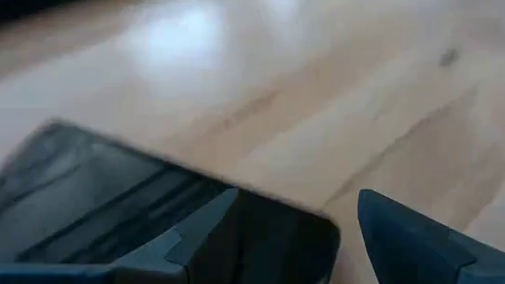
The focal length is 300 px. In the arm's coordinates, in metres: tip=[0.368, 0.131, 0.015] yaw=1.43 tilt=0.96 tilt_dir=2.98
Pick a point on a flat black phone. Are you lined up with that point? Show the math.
Flat black phone: pixel (110, 214)
Spot straight below the gripper: (292, 225)
Offset right in the image ≈ -0.075 m
Offset up in the image ≈ 0.001 m
Image right, in the arm's axes = (cos(yaw), sin(yaw)) = (cos(1.43), sin(1.43)) = (0.140, 0.990)
Image up, in the arm's axes = (-sin(yaw), cos(yaw)) = (-0.990, 0.140)
Move = offset right × image right + offset up × image up = -0.075 × (0.140, 0.990) + 0.001 × (-0.990, 0.140) = (-0.011, -0.074) m
Target = tip + move = (0.368, 0.131) + (-0.011, -0.074) = (0.357, 0.057) m
Length of the move = √((-0.011)² + (-0.074)²) = 0.075 m
Lined up (within 0.02 m)? 0.075 ≥ 0.02, so no
